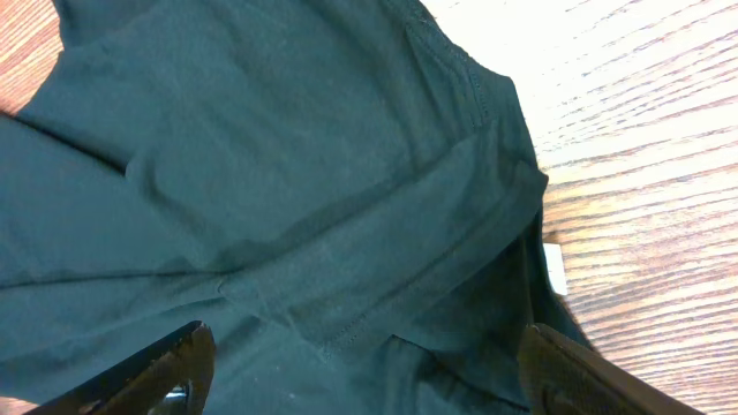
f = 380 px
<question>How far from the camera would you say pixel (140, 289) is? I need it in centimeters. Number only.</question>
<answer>27.1</answer>
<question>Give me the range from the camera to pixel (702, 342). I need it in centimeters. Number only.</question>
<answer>17.1</answer>
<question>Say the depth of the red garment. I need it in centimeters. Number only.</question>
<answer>no red garment visible</answer>
